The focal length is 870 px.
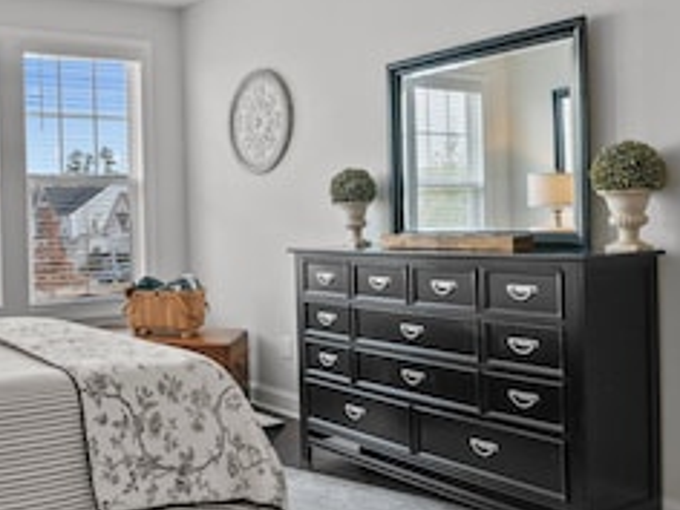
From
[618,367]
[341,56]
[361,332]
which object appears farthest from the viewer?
[341,56]

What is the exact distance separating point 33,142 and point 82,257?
2.54 ft

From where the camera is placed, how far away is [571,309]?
297cm

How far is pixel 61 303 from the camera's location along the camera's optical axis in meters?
5.07

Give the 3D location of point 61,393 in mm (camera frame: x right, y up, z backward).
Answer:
(-722, -360, -2162)

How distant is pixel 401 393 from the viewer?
3512 millimetres

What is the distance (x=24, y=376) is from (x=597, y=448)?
1.85 metres

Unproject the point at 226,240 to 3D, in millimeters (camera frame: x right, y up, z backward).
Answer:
(-716, 90, -5273)

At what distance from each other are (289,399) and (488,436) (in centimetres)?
181

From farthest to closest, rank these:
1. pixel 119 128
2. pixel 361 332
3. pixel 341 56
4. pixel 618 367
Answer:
pixel 119 128
pixel 341 56
pixel 361 332
pixel 618 367

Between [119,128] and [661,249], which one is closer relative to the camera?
[661,249]

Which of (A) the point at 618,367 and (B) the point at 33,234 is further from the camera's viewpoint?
(B) the point at 33,234

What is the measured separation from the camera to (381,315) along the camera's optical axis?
3.59 m

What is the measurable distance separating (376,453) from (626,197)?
4.50ft

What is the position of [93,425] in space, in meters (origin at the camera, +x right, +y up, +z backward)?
(-0.64, -0.44, -2.18)

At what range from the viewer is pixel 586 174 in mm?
3395

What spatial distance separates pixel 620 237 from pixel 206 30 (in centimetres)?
304

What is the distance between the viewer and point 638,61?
327 cm

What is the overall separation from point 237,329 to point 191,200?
961mm

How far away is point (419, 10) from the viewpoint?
4.01 meters

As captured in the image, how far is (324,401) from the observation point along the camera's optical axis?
12.6ft

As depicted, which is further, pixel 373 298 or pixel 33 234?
pixel 33 234

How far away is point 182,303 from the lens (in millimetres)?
4714
